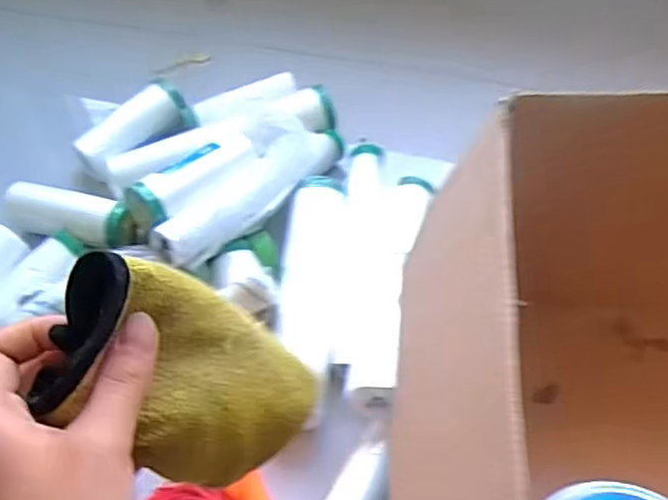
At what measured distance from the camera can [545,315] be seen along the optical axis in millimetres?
798

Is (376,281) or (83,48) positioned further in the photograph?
(83,48)

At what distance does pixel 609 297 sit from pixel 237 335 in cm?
62.4

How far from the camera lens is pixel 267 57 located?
3.811ft

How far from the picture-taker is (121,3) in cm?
219.0

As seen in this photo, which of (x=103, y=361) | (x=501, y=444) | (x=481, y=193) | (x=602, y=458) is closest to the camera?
(x=103, y=361)

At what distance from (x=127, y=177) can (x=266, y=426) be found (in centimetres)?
68.4

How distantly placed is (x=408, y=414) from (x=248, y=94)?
598 millimetres

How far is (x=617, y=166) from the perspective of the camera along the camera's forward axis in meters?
0.800

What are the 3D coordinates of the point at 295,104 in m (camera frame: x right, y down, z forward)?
(-0.054, -0.201, 0.979)

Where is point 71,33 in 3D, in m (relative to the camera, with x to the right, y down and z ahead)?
(-0.775, -0.634, 2.063)

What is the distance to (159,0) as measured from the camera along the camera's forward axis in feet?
7.382

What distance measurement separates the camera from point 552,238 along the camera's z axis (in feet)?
2.641

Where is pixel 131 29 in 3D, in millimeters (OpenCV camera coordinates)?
(-641, -689, 2208)

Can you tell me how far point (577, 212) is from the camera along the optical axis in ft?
2.647

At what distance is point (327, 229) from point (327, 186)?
0.239 feet

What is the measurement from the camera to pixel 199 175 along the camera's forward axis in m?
0.873

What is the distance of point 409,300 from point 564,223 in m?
0.237

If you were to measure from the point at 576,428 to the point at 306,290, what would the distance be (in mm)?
346

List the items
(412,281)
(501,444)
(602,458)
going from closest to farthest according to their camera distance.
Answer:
(501,444)
(412,281)
(602,458)

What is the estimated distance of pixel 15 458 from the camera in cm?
22.9

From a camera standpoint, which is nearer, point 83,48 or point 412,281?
point 412,281
